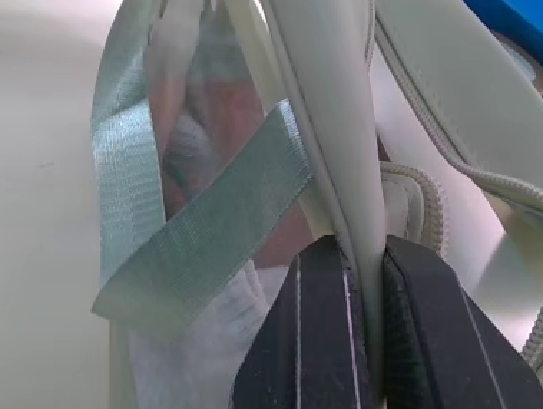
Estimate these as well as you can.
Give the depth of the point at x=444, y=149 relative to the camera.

12 cm

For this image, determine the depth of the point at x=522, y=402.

6 cm

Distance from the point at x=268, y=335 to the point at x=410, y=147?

7 cm

